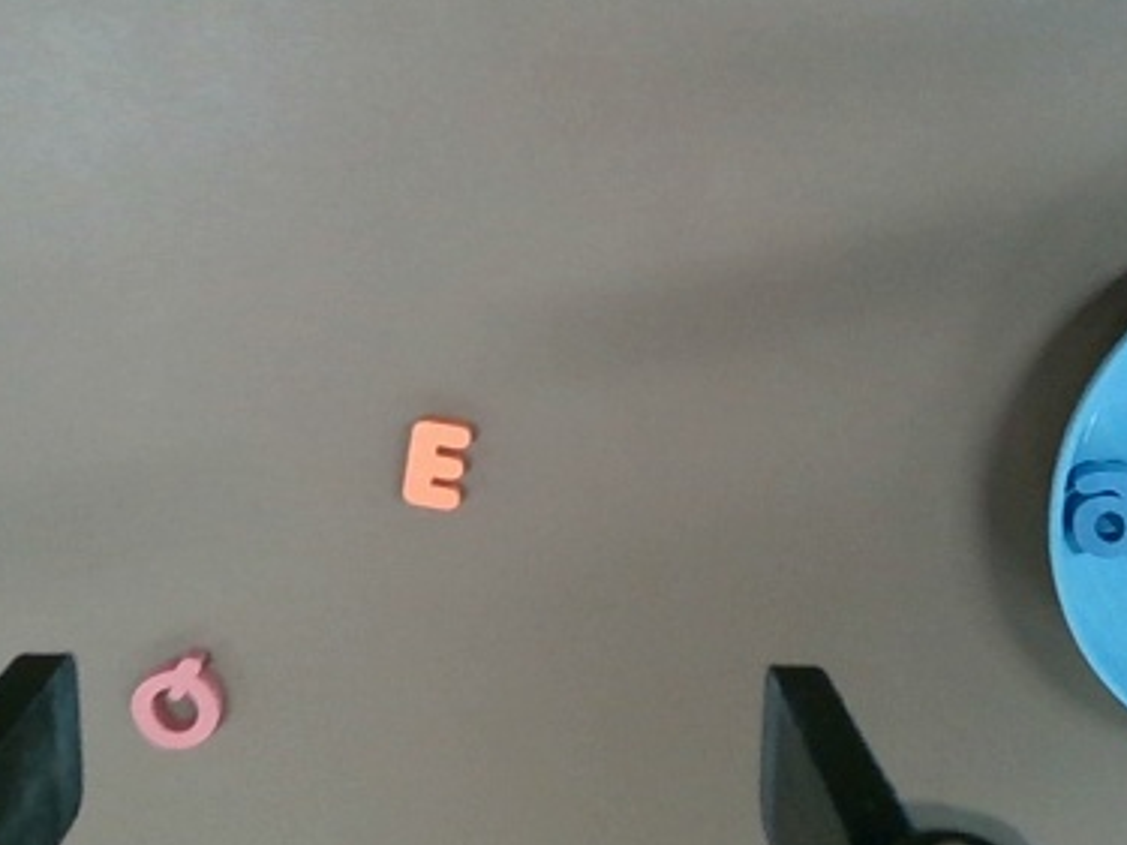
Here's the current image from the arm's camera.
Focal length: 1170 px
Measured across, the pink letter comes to 3.6 cm.
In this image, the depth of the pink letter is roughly 43.4 cm.
